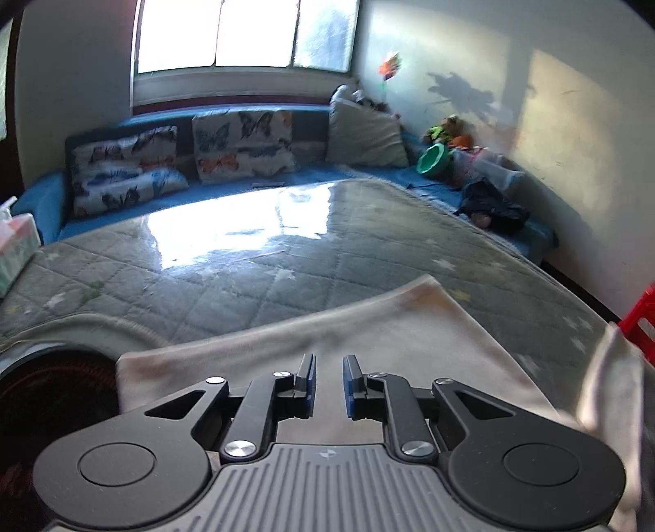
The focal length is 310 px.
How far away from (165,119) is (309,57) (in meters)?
1.746

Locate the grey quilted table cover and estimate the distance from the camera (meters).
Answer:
(287, 262), 0.311 meters

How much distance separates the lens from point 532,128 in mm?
1423

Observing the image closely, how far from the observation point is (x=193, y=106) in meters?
1.659

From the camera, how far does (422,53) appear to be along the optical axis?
1852mm

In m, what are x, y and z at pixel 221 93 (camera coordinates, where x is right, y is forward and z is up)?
(-0.859, 1.942, 1.549)

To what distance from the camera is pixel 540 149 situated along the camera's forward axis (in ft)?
4.712

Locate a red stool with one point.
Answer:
(635, 329)

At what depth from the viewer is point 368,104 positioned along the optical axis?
2.000 meters

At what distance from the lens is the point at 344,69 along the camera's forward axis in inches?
99.39

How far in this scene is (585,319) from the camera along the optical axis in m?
0.290

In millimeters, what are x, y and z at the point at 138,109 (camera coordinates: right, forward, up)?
(-1227, 1414, 1152)

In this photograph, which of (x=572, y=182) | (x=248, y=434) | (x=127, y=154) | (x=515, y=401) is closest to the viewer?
(x=248, y=434)

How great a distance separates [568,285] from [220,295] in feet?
6.880

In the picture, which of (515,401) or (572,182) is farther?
(572,182)

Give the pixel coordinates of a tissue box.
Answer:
(16, 250)

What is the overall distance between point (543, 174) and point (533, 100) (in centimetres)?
50.9

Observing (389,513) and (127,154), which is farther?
(127,154)

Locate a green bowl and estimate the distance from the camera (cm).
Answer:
[434, 160], 185.2 cm

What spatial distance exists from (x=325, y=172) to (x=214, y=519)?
184.5 cm

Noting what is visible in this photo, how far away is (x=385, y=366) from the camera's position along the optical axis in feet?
0.684
